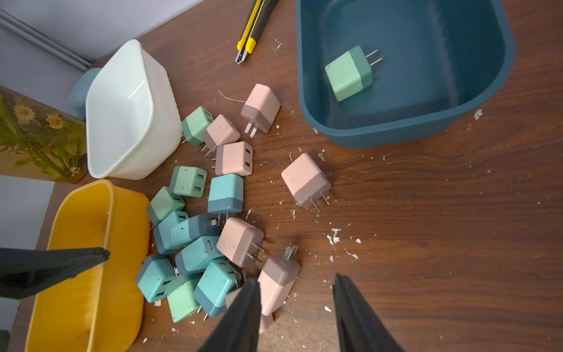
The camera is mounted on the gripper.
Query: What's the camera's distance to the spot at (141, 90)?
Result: 18.0in
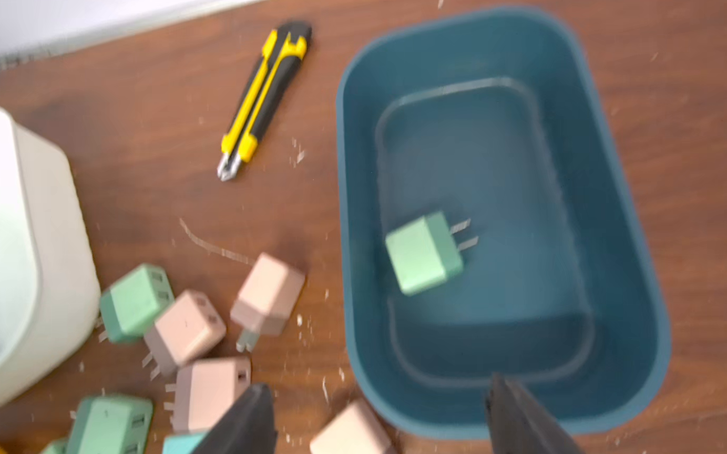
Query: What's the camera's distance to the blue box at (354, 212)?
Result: 9.4in
